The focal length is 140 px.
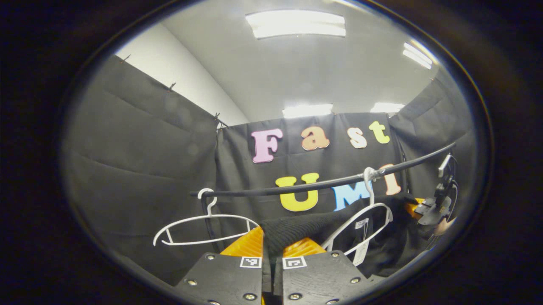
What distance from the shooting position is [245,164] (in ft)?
3.680

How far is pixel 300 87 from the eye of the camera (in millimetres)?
2324

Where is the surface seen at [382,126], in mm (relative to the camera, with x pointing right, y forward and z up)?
(1123, 988, 326)

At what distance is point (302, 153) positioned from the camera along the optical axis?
1.113 m

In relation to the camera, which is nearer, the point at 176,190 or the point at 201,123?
the point at 176,190

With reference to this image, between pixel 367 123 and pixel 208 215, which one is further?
pixel 367 123

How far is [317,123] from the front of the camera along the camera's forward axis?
121.0 cm

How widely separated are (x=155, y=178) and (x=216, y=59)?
218.4cm

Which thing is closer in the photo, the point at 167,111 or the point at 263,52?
the point at 167,111

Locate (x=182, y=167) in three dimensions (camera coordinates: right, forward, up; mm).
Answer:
(-575, 742, -96)

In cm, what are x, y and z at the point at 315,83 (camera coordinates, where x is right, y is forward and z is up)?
(88.1, 219.0, 156.7)

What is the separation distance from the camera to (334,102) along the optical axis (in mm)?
2693

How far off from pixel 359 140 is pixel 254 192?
1136mm

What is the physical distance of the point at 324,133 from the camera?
115.1 centimetres

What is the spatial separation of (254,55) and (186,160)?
2007mm

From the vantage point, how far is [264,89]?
2369 millimetres

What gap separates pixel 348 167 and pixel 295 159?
449mm

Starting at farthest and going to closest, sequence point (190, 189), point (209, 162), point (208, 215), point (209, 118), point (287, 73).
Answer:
point (287, 73)
point (209, 118)
point (209, 162)
point (190, 189)
point (208, 215)

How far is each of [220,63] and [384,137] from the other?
100.76 inches

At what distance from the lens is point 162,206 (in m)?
0.496

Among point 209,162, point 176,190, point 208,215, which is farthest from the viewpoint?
point 209,162

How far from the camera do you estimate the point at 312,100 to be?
2689mm

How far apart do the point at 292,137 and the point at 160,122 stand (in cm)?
107.0
